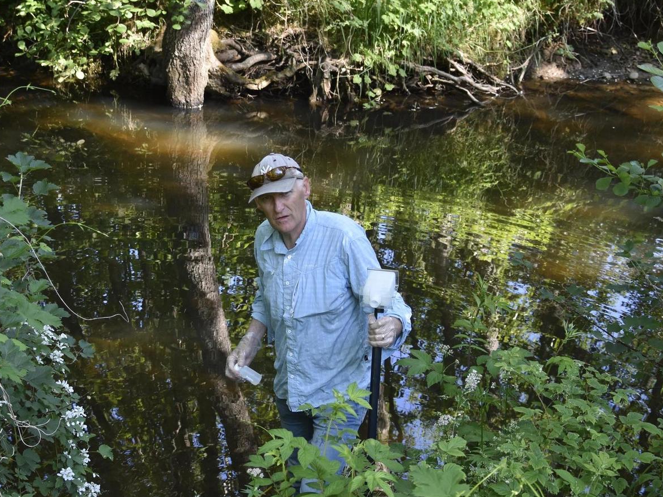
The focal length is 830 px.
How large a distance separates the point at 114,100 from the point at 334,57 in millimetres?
3303

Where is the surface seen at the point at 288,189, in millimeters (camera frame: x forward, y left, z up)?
(3169, 164, 225)

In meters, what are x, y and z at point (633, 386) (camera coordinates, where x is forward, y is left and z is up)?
(5.01, -1.76, -0.81)

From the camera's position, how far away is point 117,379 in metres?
4.83

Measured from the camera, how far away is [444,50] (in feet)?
42.2

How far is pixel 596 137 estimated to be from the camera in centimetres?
1133

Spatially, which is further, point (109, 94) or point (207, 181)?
point (109, 94)

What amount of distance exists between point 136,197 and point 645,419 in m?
5.02

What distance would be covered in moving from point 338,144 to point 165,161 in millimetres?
2322

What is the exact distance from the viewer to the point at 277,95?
12708 millimetres

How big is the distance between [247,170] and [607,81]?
26.9 feet

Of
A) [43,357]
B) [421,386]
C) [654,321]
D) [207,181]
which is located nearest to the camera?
[43,357]

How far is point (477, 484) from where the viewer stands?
202 centimetres

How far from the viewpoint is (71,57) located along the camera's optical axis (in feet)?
40.5

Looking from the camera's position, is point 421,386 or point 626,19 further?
point 626,19

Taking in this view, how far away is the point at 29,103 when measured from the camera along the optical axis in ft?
37.9

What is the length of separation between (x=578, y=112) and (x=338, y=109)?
11.7 ft

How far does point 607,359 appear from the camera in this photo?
5.13m

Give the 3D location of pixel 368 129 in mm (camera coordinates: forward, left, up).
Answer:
(11346, -495, 1612)

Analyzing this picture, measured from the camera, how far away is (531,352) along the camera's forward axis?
538cm

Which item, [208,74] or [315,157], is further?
[208,74]

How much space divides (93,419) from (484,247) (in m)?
3.86

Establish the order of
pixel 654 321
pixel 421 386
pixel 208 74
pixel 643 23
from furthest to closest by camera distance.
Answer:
pixel 643 23, pixel 208 74, pixel 421 386, pixel 654 321
